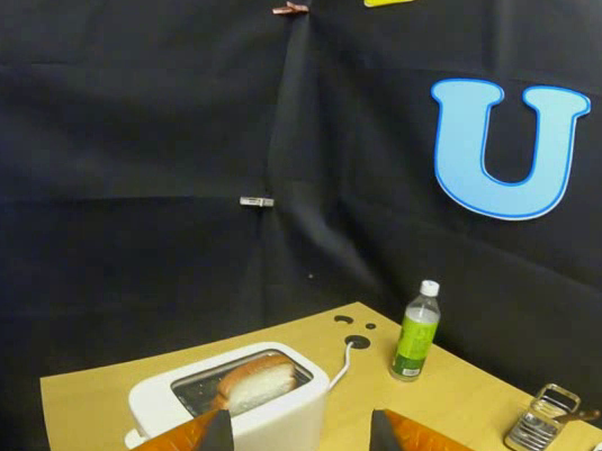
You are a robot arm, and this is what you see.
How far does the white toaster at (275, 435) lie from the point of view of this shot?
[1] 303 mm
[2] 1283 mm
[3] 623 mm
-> 1
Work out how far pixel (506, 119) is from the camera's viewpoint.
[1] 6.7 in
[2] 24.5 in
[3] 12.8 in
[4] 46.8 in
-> 2
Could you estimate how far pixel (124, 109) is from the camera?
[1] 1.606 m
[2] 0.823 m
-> 2
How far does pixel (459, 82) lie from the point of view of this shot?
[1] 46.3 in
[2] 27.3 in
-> 2
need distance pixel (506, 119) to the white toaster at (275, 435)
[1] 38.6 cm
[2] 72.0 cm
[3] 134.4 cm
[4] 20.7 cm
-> 2
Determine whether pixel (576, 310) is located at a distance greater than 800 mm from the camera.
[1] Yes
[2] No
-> 2
